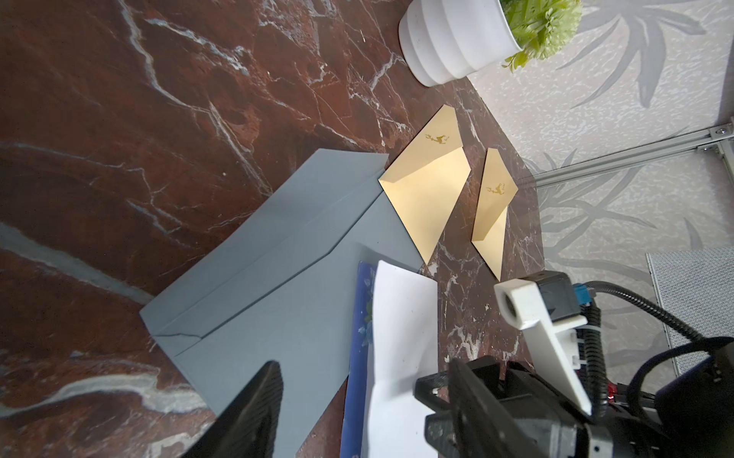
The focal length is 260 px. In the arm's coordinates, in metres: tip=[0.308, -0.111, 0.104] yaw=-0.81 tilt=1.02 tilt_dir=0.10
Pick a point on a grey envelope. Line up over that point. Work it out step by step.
Grey envelope: at (261, 304)
Where the gripper would land: (259, 345)
Error right in the picture ≈ -0.001 m
Error up in the picture ≈ 0.023 m
Picture right, in the arm's axes = (cos(yaw), sin(yaw)) = (cos(-0.81), sin(-0.81)) = (0.689, -0.724)
Picture up, in the arm's axes = (-sin(yaw), cos(yaw)) = (0.724, 0.689)
Move = error right × picture right + error up × picture up = -0.001 × (0.689, -0.724) + 0.023 × (0.724, 0.689) = (0.016, 0.017) m
Goal = tip + move = (0.308, -0.111) + (0.016, 0.017) = (0.324, -0.094) m
Distance to move = √(0.016² + 0.017²) = 0.023 m
Lined up before moving (within 0.02 m)? 0.023 ≥ 0.02, so no
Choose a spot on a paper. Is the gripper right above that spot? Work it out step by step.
Paper: at (406, 293)
Where the gripper would land: (259, 345)
Error right in the picture ≈ 0.144 m
Error up in the picture ≈ 0.033 m
Picture right, in the arm's axes = (cos(yaw), sin(yaw)) = (cos(-0.81), sin(-0.81)) = (0.689, -0.724)
Picture up, in the arm's axes = (-sin(yaw), cos(yaw)) = (0.724, 0.689)
Move = error right × picture right + error up × picture up = 0.144 × (0.689, -0.724) + 0.033 × (0.724, 0.689) = (0.123, -0.082) m
Goal = tip + move = (0.308, -0.111) + (0.123, -0.082) = (0.431, -0.193) m
Distance to move = √(0.123² + (-0.082)²) = 0.148 m
Lined up (within 0.02 m)? 0.148 ≥ 0.02, so no
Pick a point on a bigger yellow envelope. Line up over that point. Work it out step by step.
Bigger yellow envelope: at (424, 180)
Where the gripper would land: (259, 345)
Error right in the picture ≈ 0.187 m
Error up in the picture ≈ 0.162 m
Picture right, in the arm's axes = (cos(yaw), sin(yaw)) = (cos(-0.81), sin(-0.81)) = (0.689, -0.724)
Picture up, in the arm's axes = (-sin(yaw), cos(yaw)) = (0.724, 0.689)
Move = error right × picture right + error up × picture up = 0.187 × (0.689, -0.724) + 0.162 × (0.724, 0.689) = (0.246, -0.024) m
Goal = tip + move = (0.308, -0.111) + (0.246, -0.024) = (0.554, -0.135) m
Distance to move = √(0.246² + (-0.024)²) = 0.247 m
Lined up before moving (within 0.02 m)? 0.247 ≥ 0.02, so no
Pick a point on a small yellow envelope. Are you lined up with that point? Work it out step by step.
Small yellow envelope: at (498, 189)
Where the gripper would land: (259, 345)
Error right in the picture ≈ 0.378 m
Error up in the picture ≈ 0.198 m
Picture right, in the arm's axes = (cos(yaw), sin(yaw)) = (cos(-0.81), sin(-0.81)) = (0.689, -0.724)
Picture up, in the arm's axes = (-sin(yaw), cos(yaw)) = (0.724, 0.689)
Move = error right × picture right + error up × picture up = 0.378 × (0.689, -0.724) + 0.198 × (0.724, 0.689) = (0.404, -0.137) m
Goal = tip + move = (0.308, -0.111) + (0.404, -0.137) = (0.712, -0.248) m
Distance to move = √(0.404² + (-0.137)²) = 0.427 m
Lined up (within 0.02 m)? 0.427 ≥ 0.02, so no
